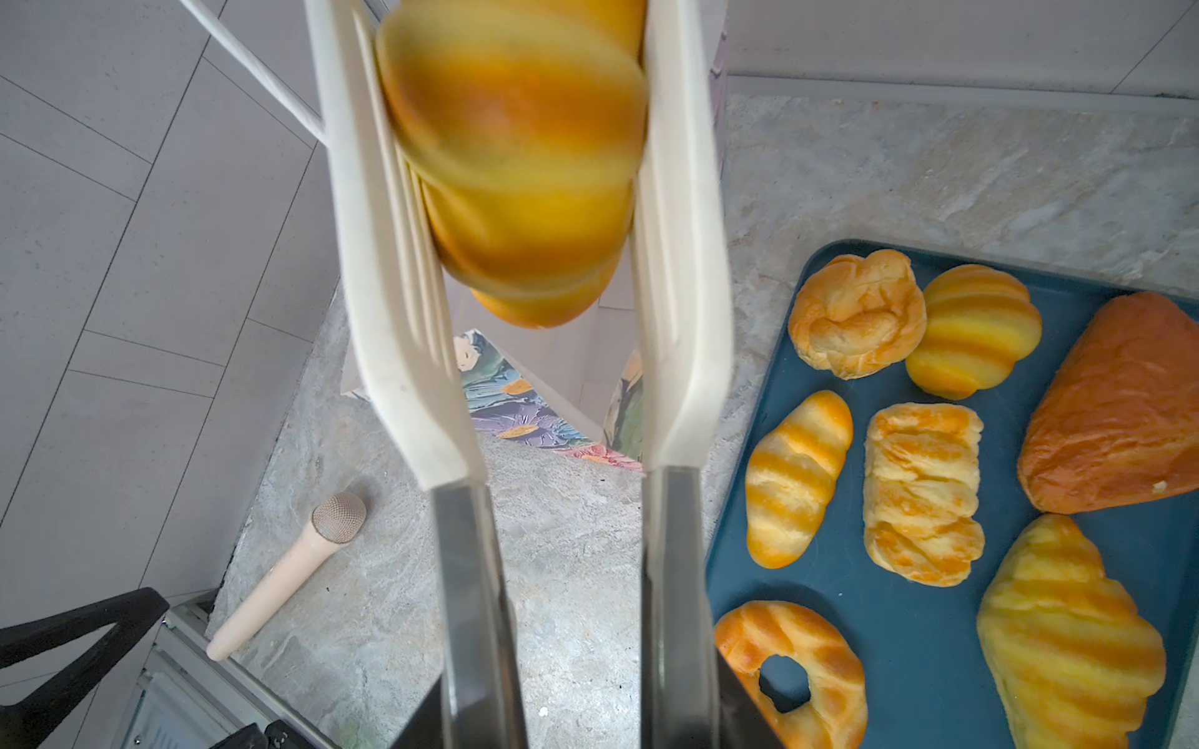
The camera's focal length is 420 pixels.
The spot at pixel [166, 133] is 6.4 in above the counter.
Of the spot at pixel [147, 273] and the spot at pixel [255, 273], the spot at pixel [255, 273] is lower.
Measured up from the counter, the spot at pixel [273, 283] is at 1.0 in.
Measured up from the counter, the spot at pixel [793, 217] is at 0.0 in.
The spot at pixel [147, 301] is 5.0 in above the counter.
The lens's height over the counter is 15.0 in.
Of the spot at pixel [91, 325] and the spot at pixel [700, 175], the spot at pixel [91, 325] is lower.
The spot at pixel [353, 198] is 13.3 in above the counter.
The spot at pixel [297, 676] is 0.0 in above the counter.
